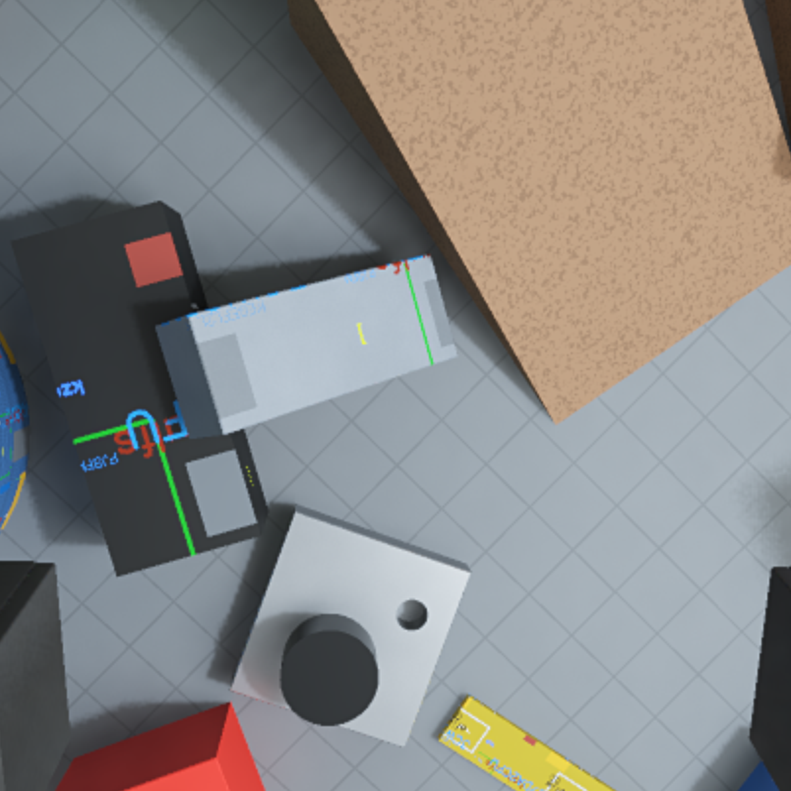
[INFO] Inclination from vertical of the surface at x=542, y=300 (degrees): 63
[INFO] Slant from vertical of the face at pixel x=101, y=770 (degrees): 0
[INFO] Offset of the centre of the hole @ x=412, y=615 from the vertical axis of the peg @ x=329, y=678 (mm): 38
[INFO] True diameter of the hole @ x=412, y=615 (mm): 13
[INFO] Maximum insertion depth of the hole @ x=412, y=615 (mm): 13
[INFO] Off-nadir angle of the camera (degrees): 5
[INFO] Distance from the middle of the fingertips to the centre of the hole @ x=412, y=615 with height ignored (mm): 82
